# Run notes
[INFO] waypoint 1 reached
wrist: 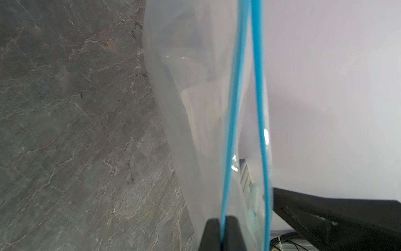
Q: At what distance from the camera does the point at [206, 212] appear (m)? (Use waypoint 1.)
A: The depth at the point at [206, 212] is 0.389 metres.
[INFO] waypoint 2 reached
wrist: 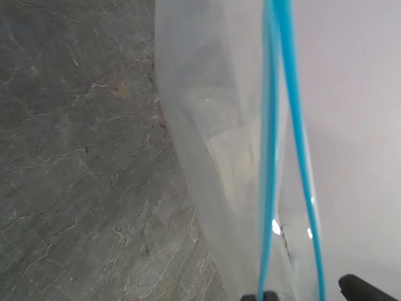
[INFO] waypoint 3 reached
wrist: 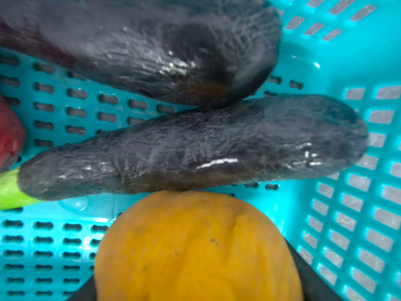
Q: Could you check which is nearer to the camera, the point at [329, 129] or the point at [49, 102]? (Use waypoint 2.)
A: When the point at [329, 129] and the point at [49, 102] are compared by distance to the camera, the closer is the point at [49, 102].
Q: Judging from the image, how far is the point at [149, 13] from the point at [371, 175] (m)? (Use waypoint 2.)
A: The distance of the point at [149, 13] from the point at [371, 175] is about 0.535 metres.
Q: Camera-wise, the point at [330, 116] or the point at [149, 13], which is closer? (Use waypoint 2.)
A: Between the point at [330, 116] and the point at [149, 13], the one more in the foreground is the point at [149, 13].
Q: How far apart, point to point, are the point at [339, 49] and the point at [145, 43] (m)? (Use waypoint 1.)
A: Measured point to point, the point at [339, 49] and the point at [145, 43] are 0.459 metres apart.
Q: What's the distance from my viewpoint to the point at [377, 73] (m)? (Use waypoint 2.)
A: From the lens, the point at [377, 73] is about 0.476 metres away.
